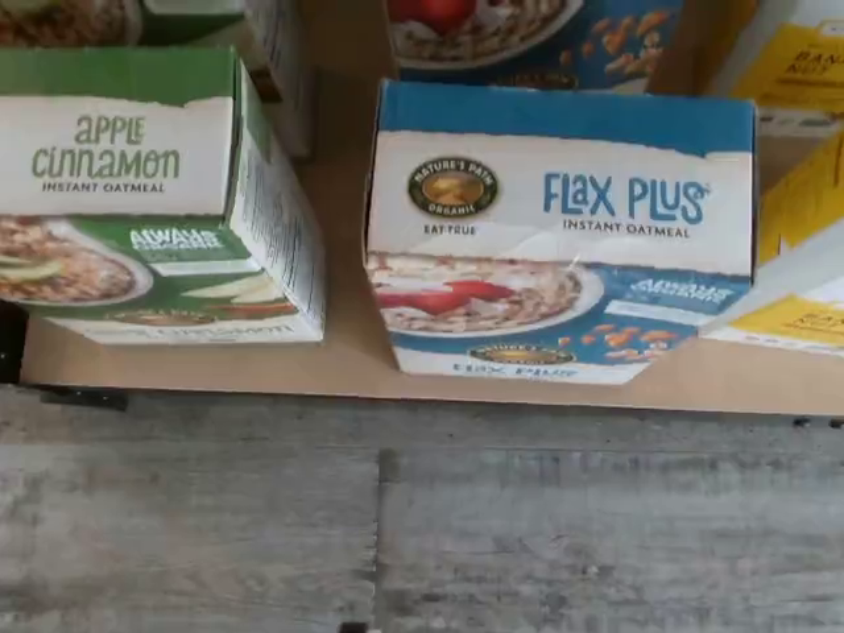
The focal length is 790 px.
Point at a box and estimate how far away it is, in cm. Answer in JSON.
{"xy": [549, 227], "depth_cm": 25.1}
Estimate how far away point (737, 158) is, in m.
0.26
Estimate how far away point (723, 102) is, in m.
0.26
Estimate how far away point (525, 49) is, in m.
0.36
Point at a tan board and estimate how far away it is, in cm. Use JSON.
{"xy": [707, 376], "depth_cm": 45.0}
